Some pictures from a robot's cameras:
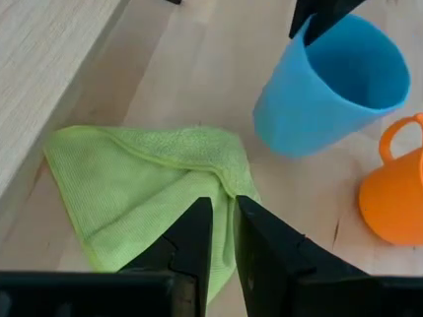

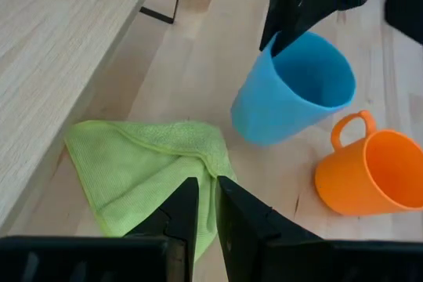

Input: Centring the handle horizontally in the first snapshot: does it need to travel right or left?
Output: left
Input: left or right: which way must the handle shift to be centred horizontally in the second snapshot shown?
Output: left
